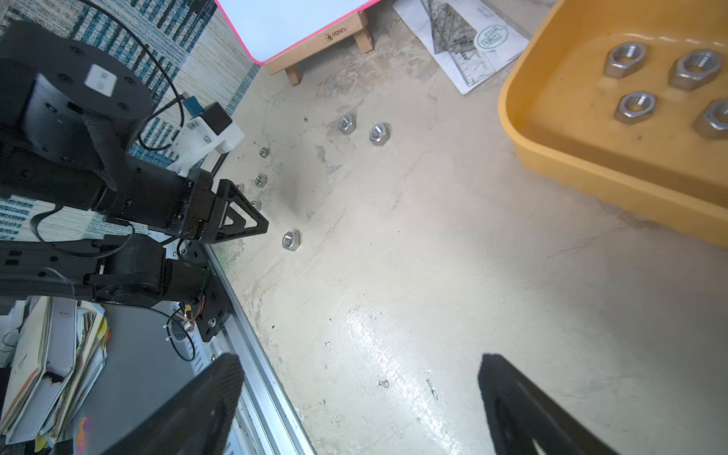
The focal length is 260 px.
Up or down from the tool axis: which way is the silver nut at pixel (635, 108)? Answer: up
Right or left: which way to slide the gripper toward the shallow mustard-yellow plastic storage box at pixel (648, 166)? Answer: right
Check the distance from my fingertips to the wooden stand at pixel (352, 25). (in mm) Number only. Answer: 421
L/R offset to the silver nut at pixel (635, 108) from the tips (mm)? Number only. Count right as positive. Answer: 230
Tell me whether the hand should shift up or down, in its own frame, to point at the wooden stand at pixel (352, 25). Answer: up
